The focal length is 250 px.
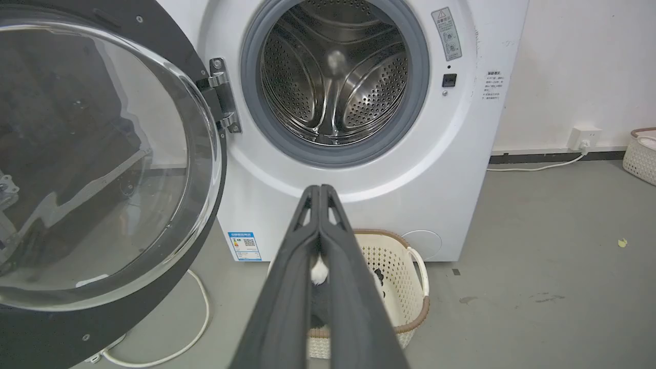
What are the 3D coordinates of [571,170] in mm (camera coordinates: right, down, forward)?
(995, -31, 965)

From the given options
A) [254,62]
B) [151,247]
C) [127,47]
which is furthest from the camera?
[254,62]

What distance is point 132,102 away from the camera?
31.0cm

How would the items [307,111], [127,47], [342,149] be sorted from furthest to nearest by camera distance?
[307,111], [342,149], [127,47]

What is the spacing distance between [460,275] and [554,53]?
840 mm

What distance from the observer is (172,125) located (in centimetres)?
34.7

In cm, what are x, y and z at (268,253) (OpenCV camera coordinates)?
(-15.2, 20.1, 66.8)

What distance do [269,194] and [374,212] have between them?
0.792ft

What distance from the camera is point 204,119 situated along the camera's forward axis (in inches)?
13.16

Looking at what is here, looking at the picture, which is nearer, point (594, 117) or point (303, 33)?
point (303, 33)

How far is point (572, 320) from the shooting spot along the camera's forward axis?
0.512 meters

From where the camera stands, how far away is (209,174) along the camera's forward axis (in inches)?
14.47

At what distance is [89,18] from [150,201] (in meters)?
0.225

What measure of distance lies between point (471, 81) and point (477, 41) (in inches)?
2.47

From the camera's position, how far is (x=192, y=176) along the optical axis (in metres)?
0.379

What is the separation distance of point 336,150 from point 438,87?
226 mm

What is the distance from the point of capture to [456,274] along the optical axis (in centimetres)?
63.9

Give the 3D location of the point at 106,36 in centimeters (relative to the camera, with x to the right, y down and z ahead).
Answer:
(-23.6, -15.4, 25.8)

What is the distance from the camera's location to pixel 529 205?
2.718 feet

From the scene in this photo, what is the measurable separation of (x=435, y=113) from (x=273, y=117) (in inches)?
12.39

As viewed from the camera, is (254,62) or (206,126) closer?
(206,126)

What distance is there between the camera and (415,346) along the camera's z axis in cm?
50.7
